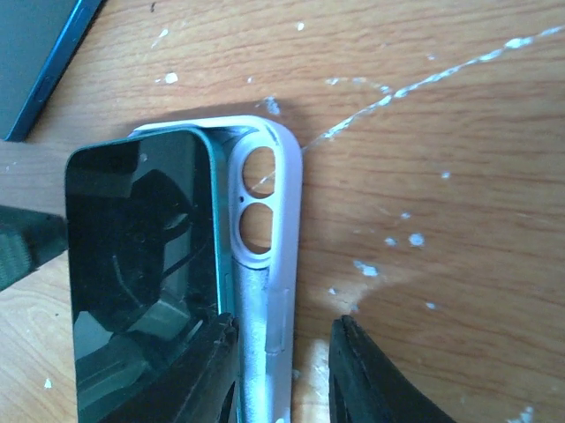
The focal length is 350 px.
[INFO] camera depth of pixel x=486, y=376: 8.0 centimeters.
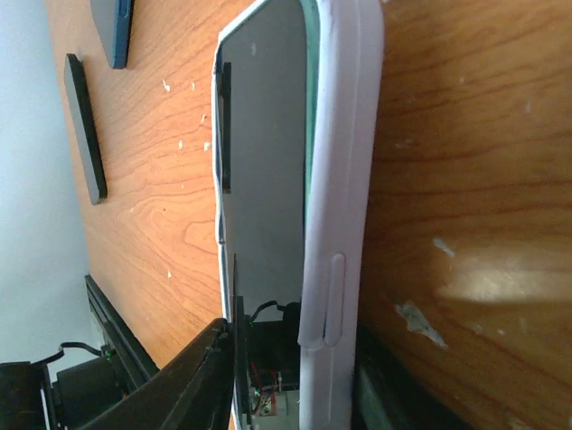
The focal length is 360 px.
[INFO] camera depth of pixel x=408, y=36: 7.0 centimeters.
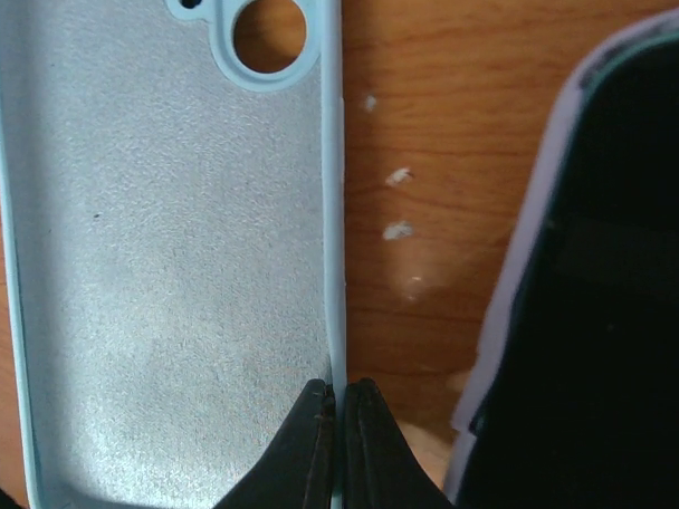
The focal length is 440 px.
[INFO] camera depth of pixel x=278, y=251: 9.2 centimeters.
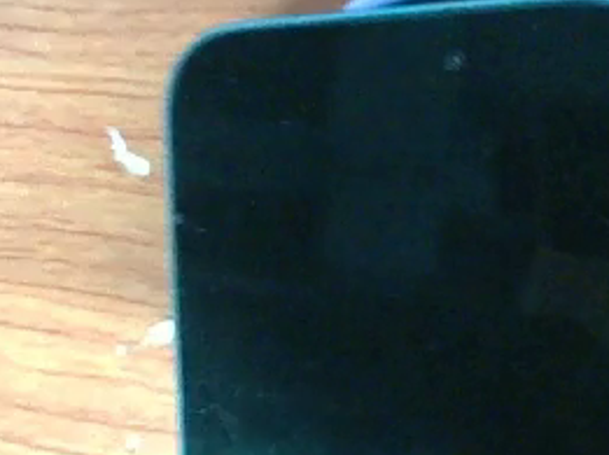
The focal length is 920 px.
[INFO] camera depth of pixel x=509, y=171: 11.8 centimeters.
